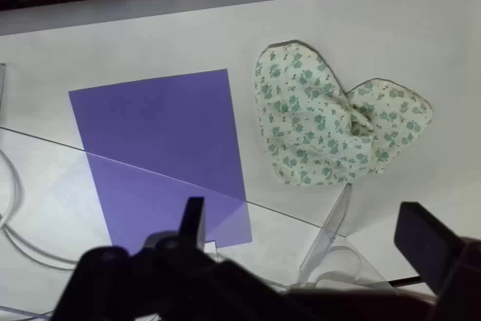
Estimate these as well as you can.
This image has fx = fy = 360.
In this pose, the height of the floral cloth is 6.2 cm.
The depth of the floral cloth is 61.0 cm.
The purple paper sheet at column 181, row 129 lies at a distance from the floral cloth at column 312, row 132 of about 22.4 cm.
